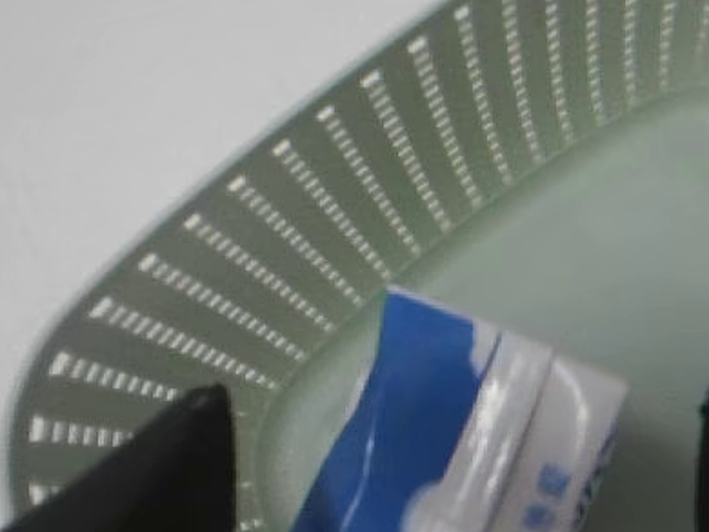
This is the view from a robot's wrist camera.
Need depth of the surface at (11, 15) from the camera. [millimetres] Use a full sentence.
The distance between the lens and the surface at (11, 15) is 302 millimetres.
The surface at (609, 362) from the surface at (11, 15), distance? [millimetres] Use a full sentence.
The surface at (609, 362) and the surface at (11, 15) are 220 millimetres apart.
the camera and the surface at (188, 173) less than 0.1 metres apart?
No
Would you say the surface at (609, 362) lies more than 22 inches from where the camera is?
No
